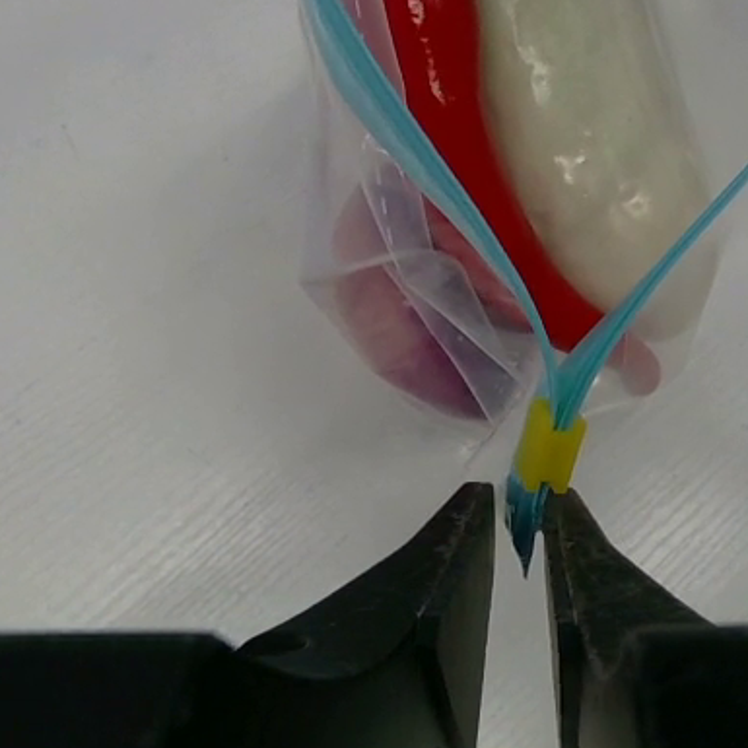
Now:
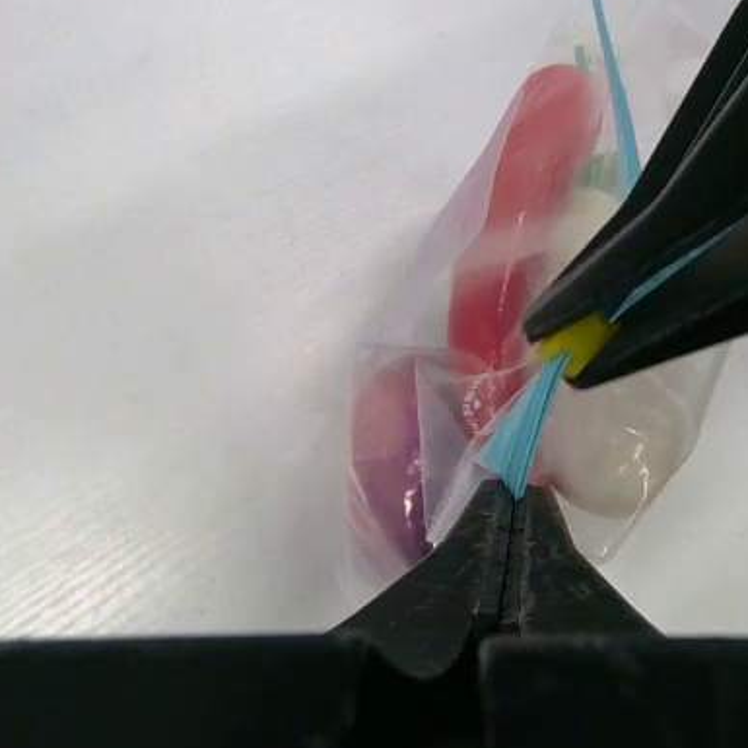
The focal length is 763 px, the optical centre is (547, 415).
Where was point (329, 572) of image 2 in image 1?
hidden
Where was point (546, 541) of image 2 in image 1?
on the gripper
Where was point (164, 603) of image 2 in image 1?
hidden
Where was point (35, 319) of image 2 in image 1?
[73, 379]
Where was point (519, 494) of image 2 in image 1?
on the gripper
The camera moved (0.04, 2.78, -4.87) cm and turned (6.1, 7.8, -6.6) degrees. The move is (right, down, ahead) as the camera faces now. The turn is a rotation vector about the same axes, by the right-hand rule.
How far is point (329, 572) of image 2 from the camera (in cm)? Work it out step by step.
In image 1: hidden, so can't triangulate
Depth: about 28.5 cm
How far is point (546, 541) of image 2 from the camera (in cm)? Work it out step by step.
In image 1: it moves with the camera, so can't triangulate
Depth: about 10.9 cm
